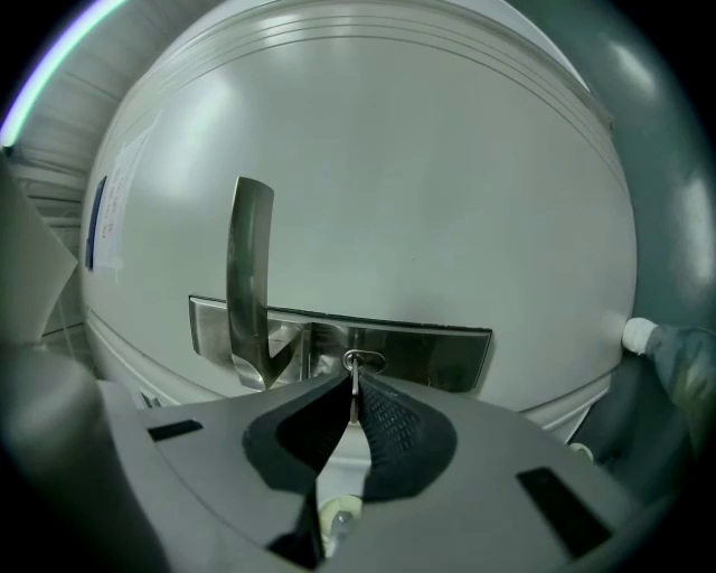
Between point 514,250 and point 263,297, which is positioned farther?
point 514,250

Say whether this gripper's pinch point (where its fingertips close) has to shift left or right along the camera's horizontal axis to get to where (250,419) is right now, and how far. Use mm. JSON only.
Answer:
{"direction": "left", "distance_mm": 33}

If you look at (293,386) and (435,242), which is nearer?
(293,386)

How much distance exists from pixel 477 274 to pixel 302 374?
0.629 ft

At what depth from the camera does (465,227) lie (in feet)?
0.464

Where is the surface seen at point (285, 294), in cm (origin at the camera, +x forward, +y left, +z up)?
(14.7, 6.6, -0.5)

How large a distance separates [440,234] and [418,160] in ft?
0.252

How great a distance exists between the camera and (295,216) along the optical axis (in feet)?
0.464

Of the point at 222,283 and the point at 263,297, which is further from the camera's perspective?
the point at 222,283

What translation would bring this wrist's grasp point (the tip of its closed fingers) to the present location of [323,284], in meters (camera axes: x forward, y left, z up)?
(0.039, 0.023, 0.057)

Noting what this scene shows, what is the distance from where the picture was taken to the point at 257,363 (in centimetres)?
8.7

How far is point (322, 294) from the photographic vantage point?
0.146m

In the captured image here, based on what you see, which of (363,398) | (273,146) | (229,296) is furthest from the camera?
(273,146)

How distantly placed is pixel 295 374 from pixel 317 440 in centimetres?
8.3

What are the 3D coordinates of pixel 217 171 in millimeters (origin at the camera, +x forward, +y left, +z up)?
(136, 160, 134)

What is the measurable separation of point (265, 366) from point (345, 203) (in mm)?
141

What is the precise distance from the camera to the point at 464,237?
142 millimetres

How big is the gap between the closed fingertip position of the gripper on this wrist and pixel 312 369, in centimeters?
5.3

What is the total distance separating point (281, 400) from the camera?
0.066 metres

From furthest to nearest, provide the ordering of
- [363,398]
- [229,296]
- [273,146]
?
[273,146], [363,398], [229,296]

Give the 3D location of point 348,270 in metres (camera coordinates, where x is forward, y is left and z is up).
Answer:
(0.144, 0.008, 0.017)

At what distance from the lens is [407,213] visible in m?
0.141

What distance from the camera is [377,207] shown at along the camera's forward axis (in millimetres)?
140

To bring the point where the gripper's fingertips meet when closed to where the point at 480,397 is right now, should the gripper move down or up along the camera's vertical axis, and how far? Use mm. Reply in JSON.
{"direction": "down", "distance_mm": 80}

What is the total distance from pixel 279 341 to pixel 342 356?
0.057 m

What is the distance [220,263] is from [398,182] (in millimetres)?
192

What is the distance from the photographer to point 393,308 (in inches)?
5.78
